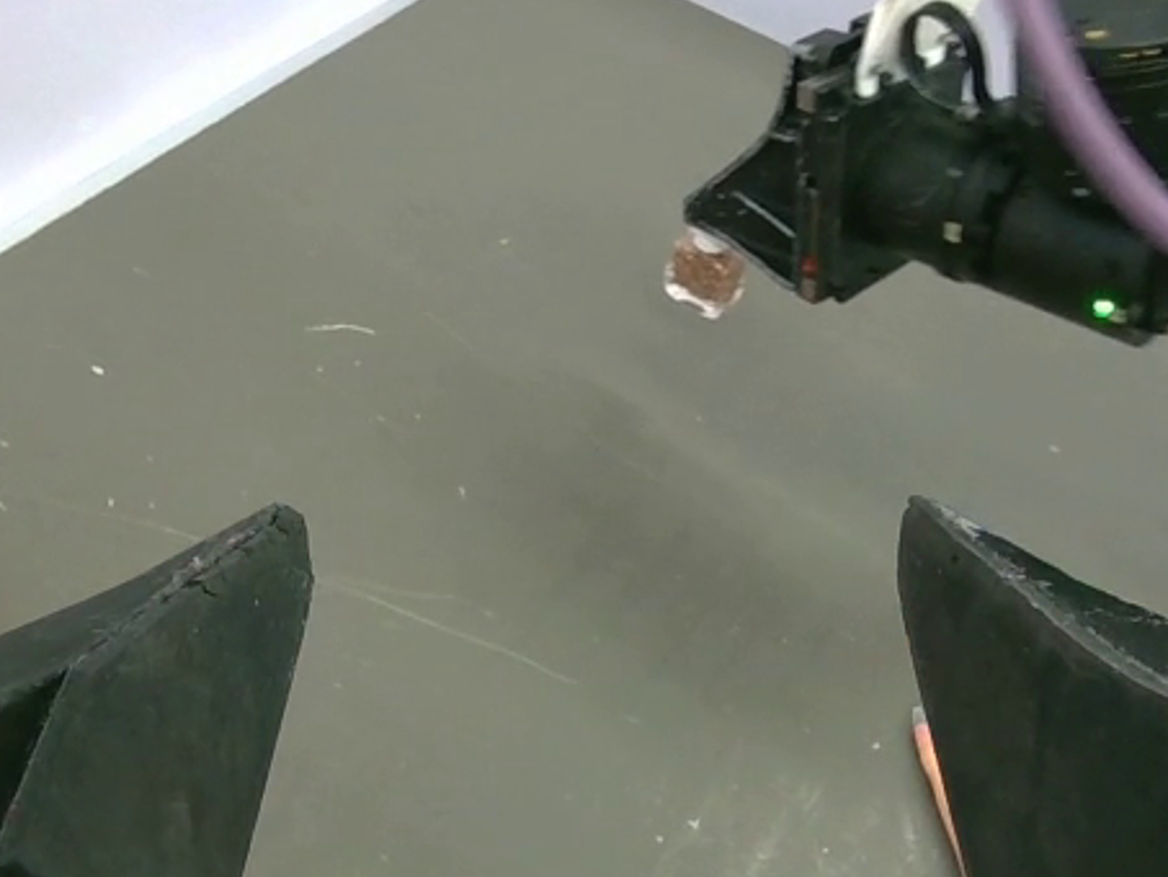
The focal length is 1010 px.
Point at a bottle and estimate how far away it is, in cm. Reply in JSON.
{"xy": [702, 272], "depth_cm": 48.0}
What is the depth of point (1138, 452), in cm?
58.3
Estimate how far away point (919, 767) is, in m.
0.46
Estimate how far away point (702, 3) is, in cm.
87.2
